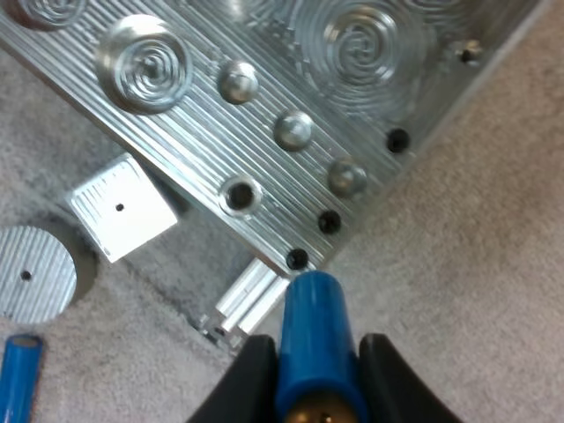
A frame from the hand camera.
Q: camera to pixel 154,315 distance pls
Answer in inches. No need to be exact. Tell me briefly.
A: Approximately 11 in.
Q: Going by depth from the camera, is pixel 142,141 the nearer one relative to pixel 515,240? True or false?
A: true
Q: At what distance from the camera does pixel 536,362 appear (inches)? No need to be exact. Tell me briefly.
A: The camera is 12 in from pixel 536,362.
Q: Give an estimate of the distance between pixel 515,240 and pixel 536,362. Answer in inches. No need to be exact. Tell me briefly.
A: I'd say 3 in.
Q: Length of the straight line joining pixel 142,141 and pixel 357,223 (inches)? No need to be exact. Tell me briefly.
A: It's about 4 in.
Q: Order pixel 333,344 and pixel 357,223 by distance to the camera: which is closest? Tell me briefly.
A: That would be pixel 333,344.
